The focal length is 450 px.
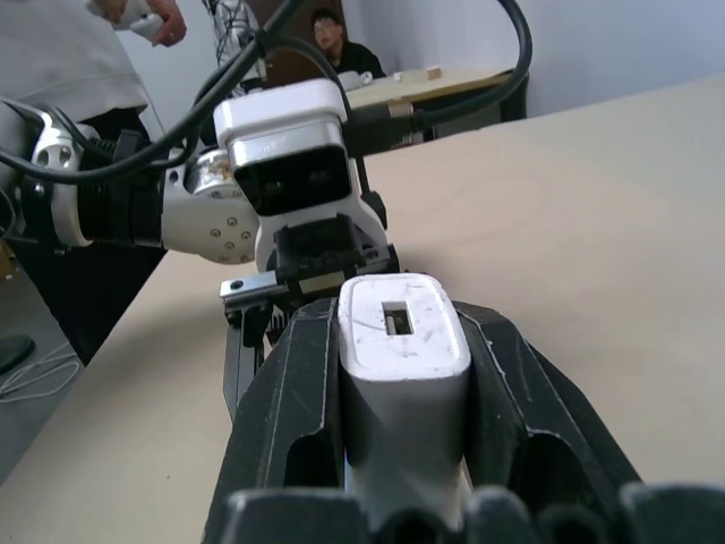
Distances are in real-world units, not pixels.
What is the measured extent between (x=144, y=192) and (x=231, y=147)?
0.388ft

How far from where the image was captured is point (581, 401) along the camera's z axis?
63mm

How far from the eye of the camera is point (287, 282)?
0.644 ft

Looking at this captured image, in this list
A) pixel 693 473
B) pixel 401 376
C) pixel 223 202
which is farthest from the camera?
pixel 223 202

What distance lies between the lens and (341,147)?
0.546 feet

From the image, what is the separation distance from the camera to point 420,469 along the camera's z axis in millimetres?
79

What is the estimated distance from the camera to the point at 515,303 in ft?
0.882

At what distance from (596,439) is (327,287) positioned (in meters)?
0.152

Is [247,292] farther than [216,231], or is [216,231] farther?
[216,231]

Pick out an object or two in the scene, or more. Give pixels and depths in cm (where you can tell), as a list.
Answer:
- person [338,44]
- white charger [403,370]: 7.1 cm

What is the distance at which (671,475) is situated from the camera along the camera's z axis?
16.0 centimetres

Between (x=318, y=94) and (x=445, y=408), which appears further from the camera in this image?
(x=318, y=94)

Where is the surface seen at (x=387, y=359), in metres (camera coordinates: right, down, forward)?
(0.005, 0.015, 0.073)

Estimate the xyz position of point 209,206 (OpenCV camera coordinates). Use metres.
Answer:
(-0.088, -0.038, 0.267)

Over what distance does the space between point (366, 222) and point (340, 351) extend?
148 mm

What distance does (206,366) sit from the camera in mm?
266

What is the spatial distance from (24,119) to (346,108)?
0.638ft

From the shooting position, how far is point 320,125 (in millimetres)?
164
